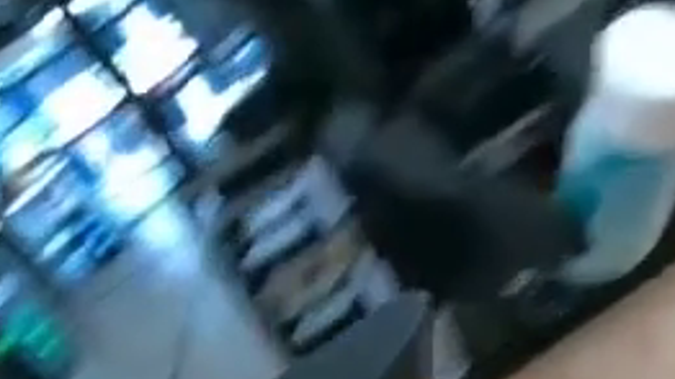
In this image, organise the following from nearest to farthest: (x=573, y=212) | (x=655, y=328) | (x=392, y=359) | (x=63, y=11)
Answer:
(x=392, y=359), (x=573, y=212), (x=655, y=328), (x=63, y=11)

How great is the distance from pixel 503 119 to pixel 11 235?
4868mm

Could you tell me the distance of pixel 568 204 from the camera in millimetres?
189

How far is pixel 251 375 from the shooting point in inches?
128.50

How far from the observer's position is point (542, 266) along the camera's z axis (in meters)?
0.201

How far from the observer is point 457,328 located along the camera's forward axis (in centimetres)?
60.7

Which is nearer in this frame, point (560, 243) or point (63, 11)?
point (560, 243)

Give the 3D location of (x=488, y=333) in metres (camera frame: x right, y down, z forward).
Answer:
(0.110, 0.104, 0.594)

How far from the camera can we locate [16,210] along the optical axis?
483.5 cm

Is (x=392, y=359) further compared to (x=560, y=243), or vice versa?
(x=560, y=243)

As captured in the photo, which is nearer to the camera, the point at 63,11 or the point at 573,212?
the point at 573,212

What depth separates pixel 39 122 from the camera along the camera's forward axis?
484.0 cm

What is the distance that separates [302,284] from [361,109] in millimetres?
59

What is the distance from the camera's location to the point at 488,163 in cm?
26.2

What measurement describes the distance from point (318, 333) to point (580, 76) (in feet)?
0.377

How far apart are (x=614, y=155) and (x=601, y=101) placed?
0.043 feet

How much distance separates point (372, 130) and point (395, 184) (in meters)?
0.024

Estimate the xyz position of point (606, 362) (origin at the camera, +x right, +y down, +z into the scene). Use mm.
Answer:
(175, 113, 523)

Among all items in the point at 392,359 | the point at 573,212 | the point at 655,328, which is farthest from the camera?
the point at 655,328

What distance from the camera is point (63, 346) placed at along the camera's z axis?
15.356ft

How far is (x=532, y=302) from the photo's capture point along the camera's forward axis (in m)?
0.594

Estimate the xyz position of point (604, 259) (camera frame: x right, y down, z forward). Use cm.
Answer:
(6.6, 1.7, 19.8)

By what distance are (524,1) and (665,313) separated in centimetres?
90.8
